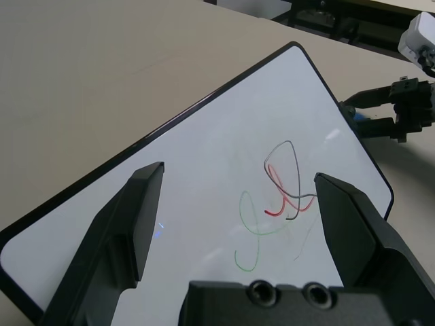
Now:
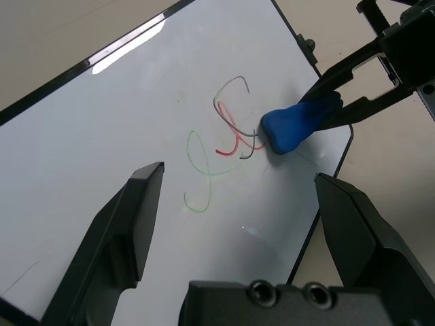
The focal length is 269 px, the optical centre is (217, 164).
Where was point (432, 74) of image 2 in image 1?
out of view
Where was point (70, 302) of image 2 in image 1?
on the gripper
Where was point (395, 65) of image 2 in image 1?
moved
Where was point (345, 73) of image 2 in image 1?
moved
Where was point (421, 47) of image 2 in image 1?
out of view
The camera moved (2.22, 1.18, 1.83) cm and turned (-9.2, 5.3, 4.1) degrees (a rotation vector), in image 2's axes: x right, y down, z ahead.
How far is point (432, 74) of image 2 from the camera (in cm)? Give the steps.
Match in image 1: out of view, so can't triangulate
Depth by eye ≈ 17.6 cm
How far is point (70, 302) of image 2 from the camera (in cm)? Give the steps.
Match in image 1: it moves with the camera, so can't triangulate
Depth by eye ≈ 5.9 cm
